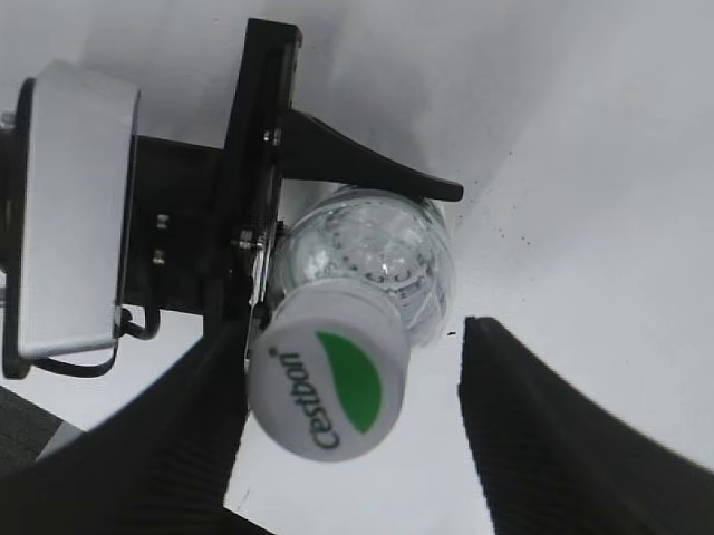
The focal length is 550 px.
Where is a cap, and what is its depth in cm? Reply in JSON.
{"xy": [330, 357], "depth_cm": 10.6}
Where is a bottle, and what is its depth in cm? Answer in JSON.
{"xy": [336, 331], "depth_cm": 10.6}
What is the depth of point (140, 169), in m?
0.19
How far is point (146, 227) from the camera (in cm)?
18.3
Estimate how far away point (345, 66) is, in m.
0.26
